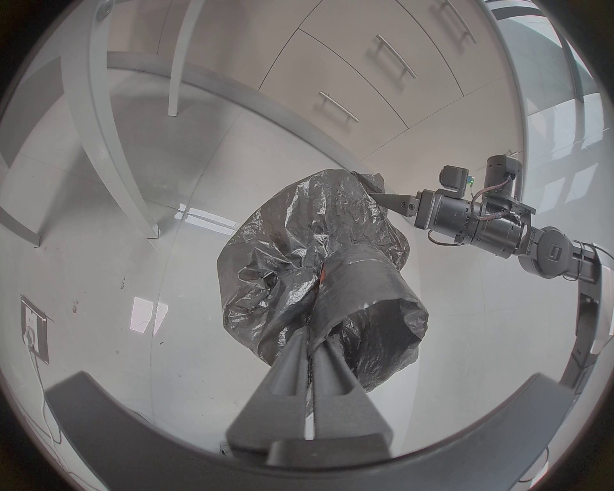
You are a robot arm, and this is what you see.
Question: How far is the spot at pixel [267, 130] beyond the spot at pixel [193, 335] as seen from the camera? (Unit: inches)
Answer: 9.9

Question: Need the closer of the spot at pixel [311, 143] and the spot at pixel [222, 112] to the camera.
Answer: spot at pixel [222, 112]

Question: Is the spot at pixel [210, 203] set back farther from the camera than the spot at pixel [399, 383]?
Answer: no

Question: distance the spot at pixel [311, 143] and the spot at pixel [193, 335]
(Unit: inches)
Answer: 29.6

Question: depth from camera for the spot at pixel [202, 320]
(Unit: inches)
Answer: 11.2

